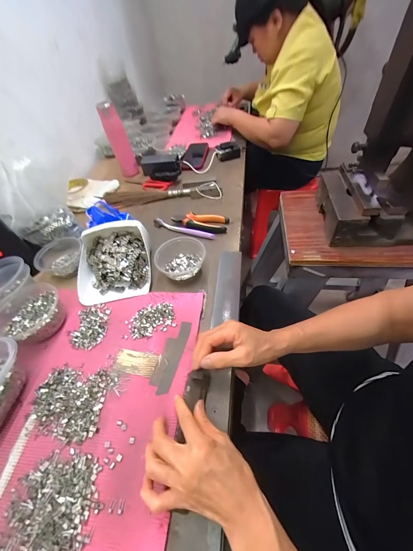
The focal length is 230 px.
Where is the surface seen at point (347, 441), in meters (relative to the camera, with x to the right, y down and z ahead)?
(0.230, 0.271, 0.375)

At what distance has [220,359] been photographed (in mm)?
316

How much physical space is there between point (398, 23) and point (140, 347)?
6.640 feet

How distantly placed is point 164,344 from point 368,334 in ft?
1.058

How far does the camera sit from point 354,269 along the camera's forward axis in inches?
21.21

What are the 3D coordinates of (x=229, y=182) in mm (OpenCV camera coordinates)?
(73, -294, 728)

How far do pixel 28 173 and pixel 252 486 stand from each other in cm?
71.3

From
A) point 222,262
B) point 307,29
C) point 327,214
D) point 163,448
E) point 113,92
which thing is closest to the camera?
point 163,448

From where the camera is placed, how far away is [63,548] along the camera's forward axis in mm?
255

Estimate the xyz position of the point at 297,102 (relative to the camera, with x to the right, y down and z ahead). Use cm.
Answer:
(31.4, -59.6, 79.2)

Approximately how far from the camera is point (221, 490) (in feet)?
0.786

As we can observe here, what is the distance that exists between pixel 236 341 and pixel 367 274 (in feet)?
1.374

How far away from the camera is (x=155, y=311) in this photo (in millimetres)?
435

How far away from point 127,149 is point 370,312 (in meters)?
0.851

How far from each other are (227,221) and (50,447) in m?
0.542

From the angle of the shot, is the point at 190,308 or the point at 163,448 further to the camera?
the point at 190,308

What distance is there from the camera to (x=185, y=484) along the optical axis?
242 mm

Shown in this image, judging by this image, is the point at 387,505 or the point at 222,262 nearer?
the point at 387,505

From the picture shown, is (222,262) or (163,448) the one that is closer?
(163,448)

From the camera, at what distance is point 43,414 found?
0.345 meters

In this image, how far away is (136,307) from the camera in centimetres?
45.6

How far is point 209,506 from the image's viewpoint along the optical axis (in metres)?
0.240

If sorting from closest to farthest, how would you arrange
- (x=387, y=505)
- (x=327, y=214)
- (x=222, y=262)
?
(x=387, y=505)
(x=222, y=262)
(x=327, y=214)
